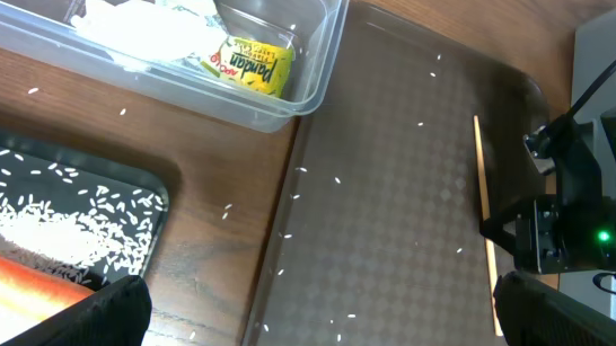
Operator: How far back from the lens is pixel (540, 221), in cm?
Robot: 29.3 centimeters
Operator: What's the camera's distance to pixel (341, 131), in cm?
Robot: 36.9 centimeters
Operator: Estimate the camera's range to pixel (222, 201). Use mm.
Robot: 328 millimeters
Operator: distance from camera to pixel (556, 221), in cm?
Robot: 29.7 centimeters
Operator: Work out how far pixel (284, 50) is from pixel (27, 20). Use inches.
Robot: 7.7 inches
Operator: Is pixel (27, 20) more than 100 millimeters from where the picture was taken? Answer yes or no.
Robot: yes
